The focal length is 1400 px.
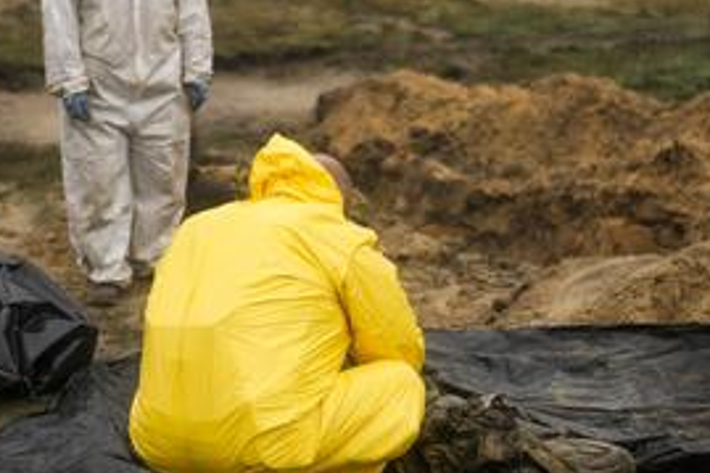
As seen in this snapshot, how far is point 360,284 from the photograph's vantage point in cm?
348

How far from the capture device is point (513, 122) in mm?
8182

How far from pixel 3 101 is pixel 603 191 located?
192 inches

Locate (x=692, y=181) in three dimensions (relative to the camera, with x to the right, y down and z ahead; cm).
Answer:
(171, -28, 709)

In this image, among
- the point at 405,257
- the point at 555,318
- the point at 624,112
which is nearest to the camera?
the point at 555,318

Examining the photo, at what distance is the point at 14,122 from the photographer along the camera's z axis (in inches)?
374

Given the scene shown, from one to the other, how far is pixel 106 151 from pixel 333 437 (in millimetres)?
3118

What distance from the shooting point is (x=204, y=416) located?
11.0 feet

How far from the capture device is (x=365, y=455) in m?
3.50

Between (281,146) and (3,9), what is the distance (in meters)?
9.34

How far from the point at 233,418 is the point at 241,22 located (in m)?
9.09

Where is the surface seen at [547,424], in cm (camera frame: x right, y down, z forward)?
(60, 58, 437)

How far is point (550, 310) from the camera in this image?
5687 mm

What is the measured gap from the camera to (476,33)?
11982 millimetres

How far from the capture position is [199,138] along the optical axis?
8906 mm

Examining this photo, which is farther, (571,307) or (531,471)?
(571,307)

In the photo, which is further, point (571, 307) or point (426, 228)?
point (426, 228)

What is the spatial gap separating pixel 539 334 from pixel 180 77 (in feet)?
7.11

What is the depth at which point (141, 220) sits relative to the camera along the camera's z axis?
6.49 meters

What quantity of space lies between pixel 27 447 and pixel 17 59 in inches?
270

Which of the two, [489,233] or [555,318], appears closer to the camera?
[555,318]

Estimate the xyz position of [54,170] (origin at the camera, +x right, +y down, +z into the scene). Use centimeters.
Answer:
(-179, -39, 830)

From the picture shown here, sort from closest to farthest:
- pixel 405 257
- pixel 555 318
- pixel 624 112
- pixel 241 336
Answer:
1. pixel 241 336
2. pixel 555 318
3. pixel 405 257
4. pixel 624 112
